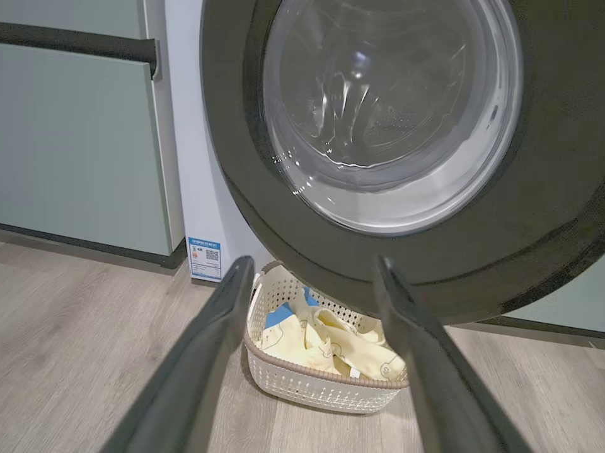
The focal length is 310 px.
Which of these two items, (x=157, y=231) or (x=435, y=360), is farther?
(x=157, y=231)

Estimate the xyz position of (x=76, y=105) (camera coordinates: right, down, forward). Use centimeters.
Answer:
(-36.7, -19.7, 49.6)

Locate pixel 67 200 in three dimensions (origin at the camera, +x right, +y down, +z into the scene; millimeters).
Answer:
(-470, -52, 619)

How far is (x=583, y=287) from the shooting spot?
0.58m

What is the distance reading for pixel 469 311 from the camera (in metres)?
0.27

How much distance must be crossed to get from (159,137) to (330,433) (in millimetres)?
568

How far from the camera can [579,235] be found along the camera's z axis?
0.21 m

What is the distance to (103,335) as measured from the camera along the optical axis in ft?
2.01

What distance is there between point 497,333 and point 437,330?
81.4 centimetres

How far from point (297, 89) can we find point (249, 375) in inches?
19.72

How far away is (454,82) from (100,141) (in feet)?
1.89

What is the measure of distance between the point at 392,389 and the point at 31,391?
592 mm

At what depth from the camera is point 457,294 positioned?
28.2cm

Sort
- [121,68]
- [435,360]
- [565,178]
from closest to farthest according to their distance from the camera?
[435,360], [565,178], [121,68]

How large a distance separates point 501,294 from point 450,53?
0.33 meters

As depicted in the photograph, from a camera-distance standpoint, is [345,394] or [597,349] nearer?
[345,394]

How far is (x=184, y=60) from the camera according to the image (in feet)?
1.46

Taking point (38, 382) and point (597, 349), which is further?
point (597, 349)

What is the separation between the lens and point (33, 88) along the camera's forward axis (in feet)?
1.60

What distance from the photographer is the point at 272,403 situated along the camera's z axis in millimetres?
536

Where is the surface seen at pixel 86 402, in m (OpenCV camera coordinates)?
(-0.356, 0.292, 0.512)

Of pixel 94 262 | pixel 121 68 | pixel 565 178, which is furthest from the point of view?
pixel 94 262

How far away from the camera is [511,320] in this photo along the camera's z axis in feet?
2.23
